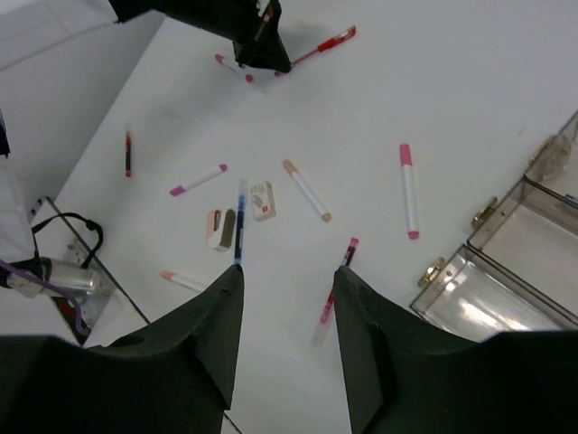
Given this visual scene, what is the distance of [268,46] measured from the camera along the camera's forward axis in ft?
1.742

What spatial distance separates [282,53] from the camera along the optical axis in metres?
0.552

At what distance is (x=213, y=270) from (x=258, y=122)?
25.3cm

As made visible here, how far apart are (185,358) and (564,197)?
0.401 metres

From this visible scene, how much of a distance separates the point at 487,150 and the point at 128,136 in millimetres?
695

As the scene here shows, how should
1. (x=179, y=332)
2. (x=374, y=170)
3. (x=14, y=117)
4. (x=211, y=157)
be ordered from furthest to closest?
(x=14, y=117) → (x=211, y=157) → (x=374, y=170) → (x=179, y=332)

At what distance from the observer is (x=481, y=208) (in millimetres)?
391

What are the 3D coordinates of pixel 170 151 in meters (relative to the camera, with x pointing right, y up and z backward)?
(-0.242, 0.135, -0.683)

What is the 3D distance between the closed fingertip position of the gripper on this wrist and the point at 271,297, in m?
0.346

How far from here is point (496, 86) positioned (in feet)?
1.378

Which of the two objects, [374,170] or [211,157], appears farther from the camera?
[211,157]

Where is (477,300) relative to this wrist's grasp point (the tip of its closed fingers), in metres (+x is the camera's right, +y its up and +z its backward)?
(0.191, -0.060, -0.216)

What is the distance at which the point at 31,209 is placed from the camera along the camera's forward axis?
0.888m

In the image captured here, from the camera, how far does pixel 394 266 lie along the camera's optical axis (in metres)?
0.417

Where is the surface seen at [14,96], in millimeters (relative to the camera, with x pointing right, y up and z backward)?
(-622, 277, -779)

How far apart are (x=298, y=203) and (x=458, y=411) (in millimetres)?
463

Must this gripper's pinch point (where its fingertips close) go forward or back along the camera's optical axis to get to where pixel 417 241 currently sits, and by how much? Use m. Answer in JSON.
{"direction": "forward", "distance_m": 0.263}

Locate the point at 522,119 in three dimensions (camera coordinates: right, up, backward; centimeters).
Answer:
(25.5, 11.4, -39.5)

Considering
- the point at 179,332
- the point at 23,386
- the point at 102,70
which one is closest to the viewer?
the point at 23,386

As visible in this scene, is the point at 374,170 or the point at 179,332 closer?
the point at 179,332

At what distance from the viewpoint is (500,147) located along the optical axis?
398mm

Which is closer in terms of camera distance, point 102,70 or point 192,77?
point 192,77

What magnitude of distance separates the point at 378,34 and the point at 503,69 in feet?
0.621

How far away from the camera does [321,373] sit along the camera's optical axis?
1.380 feet

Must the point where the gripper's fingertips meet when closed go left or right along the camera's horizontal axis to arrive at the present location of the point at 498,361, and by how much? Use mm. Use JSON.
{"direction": "right", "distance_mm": 25}

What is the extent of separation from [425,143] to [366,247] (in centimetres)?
15.0

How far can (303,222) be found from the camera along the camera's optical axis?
0.493 m
